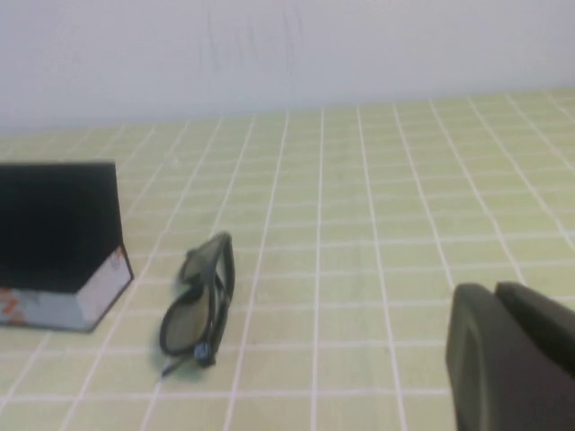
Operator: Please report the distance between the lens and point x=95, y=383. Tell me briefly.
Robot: It's about 35.7 centimeters away.
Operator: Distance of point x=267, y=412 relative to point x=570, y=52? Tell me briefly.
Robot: 62.5 centimeters
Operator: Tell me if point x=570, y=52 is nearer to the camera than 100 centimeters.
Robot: yes
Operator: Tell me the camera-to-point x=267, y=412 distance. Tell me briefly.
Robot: That's 32.1 centimeters.
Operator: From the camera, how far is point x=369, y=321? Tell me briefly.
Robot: Its depth is about 37.9 centimeters.
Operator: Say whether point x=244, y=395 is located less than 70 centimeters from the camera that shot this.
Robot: yes
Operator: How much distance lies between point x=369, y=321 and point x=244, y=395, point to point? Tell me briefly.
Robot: About 10.2 centimeters.
